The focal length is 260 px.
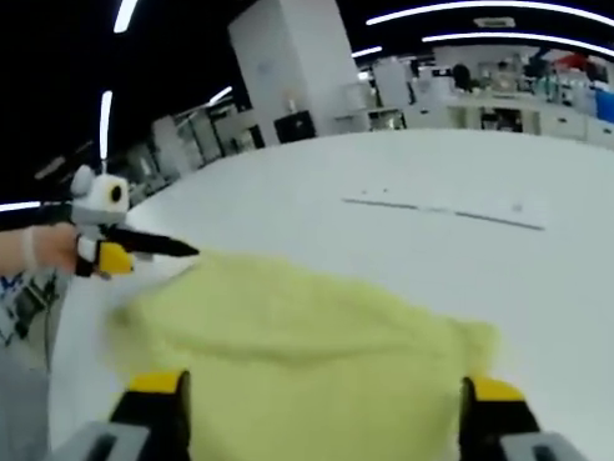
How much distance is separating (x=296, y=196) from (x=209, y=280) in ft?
0.862

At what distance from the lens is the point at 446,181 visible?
379mm

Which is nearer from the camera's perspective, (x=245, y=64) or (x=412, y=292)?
(x=412, y=292)

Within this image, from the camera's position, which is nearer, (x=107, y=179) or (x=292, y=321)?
(x=292, y=321)

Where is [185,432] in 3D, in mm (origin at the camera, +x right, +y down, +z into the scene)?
(-45, 70, 65)

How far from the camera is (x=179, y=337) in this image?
216 mm

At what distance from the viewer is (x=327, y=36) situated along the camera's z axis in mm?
2572

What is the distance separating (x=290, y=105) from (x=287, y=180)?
7.829 feet

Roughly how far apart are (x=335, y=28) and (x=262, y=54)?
99.4 centimetres

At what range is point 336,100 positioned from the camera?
9.004 ft

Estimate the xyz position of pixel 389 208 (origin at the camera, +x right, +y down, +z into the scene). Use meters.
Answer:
(0.114, -0.032, 0.350)

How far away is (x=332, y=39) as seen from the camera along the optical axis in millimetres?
2629

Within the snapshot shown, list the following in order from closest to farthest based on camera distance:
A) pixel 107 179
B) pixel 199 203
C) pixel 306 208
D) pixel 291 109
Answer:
1. pixel 107 179
2. pixel 306 208
3. pixel 199 203
4. pixel 291 109

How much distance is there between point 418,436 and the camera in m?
0.096

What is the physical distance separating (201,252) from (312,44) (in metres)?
3.001

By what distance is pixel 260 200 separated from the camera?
546mm

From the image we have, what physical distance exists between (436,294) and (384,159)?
434 millimetres

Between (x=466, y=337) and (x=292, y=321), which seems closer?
(x=466, y=337)

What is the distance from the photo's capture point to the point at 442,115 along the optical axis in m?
1.799

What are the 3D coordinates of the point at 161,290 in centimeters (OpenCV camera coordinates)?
(-19.8, 7.7, 31.0)

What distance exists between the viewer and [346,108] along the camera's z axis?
258.6 centimetres

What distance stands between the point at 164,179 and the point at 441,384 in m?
6.127

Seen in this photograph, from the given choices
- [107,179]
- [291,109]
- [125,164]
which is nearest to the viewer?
[107,179]
